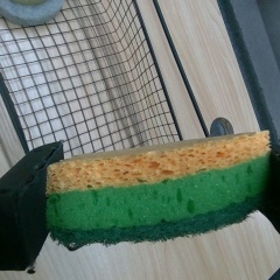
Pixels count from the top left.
### How far does the camera sit from the sponge seen at x=157, y=190?
a. 12.1 cm
b. 6.8 cm
b

### How far does the camera sit from the surface at x=210, y=186?
a. 7.1 cm
b. 4.9 cm
a

### How far does the camera sit from the surface at x=175, y=69?
a. 55.2 cm
b. 23.0 cm
c. 35.6 cm
d. 14.8 cm
c

### How far does the camera sit from the surface at x=59, y=223?
a. 3.4 cm
b. 7.1 cm
b

### How far does the camera sit from the surface at x=46, y=264?
a. 47.9 cm
b. 26.0 cm
c. 88.1 cm
d. 14.2 cm
b

### How far does the camera sit from the surface at x=24, y=48?
a. 12.1 cm
b. 18.0 cm
c. 26.8 cm
c

### Do you think the surface at x=171, y=173 or the surface at x=242, y=264 is closer to the camera?
a. the surface at x=171, y=173
b. the surface at x=242, y=264
a

### How far off is the surface at x=24, y=48 from the sponge seen at x=157, y=190?
a. 26.2 cm
b. 111.4 cm
c. 54.0 cm
d. 12.7 cm
a

